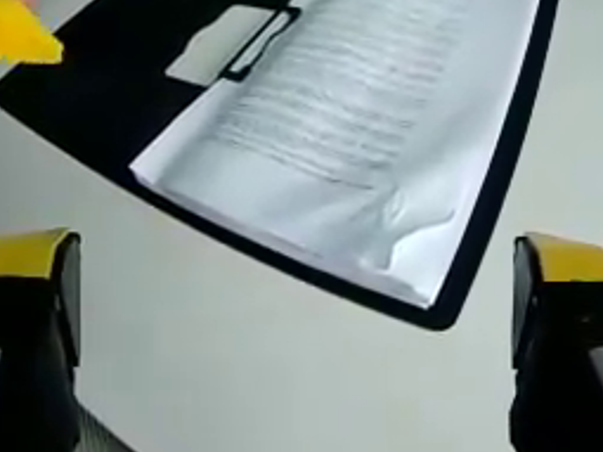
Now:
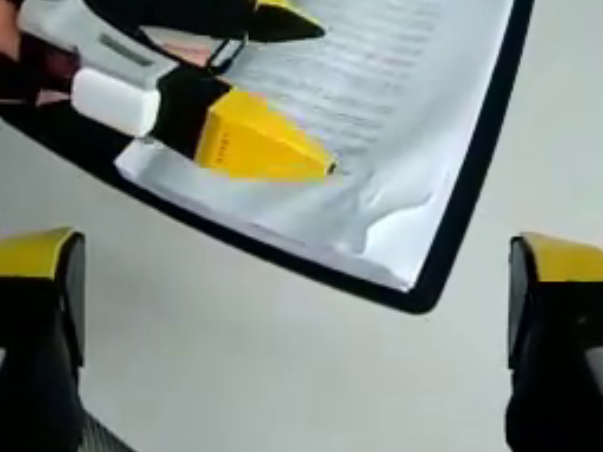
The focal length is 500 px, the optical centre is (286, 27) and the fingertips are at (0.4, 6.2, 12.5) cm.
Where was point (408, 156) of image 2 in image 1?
[431, 172]
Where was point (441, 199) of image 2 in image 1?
[463, 216]
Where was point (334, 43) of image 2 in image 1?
[355, 55]
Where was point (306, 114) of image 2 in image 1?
[326, 125]
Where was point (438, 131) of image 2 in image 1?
[461, 146]
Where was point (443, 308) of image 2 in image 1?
[460, 324]
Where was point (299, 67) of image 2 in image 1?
[320, 77]
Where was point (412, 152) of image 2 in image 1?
[435, 168]
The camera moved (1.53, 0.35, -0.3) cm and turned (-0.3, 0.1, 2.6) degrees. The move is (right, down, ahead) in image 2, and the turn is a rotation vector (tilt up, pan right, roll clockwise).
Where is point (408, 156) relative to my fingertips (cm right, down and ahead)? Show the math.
Match in image 1: (431, 172)
Lens distortion: too large to triangulate
Estimated depth: about 26.7 cm
Right of the camera: about 6.8 cm
Down from the camera: about 7.2 cm
Offset = (right, down, depth) - fingertips = (6.8, 7.2, 26.7) - (0.4, 6.2, 12.5) = (6.4, 1.0, 14.2) cm
Between the fingers? no
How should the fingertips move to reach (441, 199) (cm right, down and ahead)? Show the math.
Match in image 1: (463, 216)
Lens distortion: too large to triangulate
Estimated depth: about 24.6 cm
Right of the camera: about 8.2 cm
Down from the camera: about 9.2 cm
Offset = (right, down, depth) - fingertips = (8.2, 9.2, 24.6) - (0.4, 6.2, 12.5) = (7.8, 3.0, 12.1) cm
Between the fingers? no
